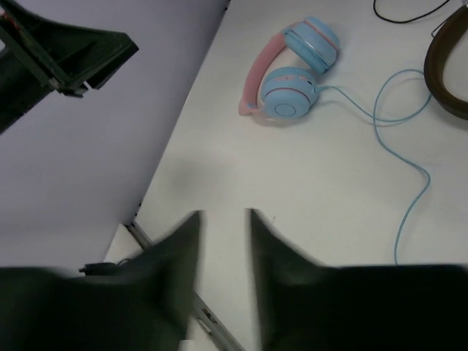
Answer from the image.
### Moving at the same steady speed straight from the camera, which could the gripper reach first, the pink headband located at [247, 105] or the brown headphones located at [452, 31]?
the brown headphones

### Sweeping the brown headphones located at [452, 31] farther from the pink headband located at [247, 105]: fingers go on which side of the brown headphones located at [452, 31], left or right, in the camera view?
left

### After applying np.flipud to the image, which would appear lower, the pink headband located at [247, 105] or the brown headphones located at [452, 31]?
the brown headphones

### If the brown headphones located at [452, 31] were nudged slightly to the right in the image, would the gap between it and the pink headband located at [247, 105] in the photo shrink?
no

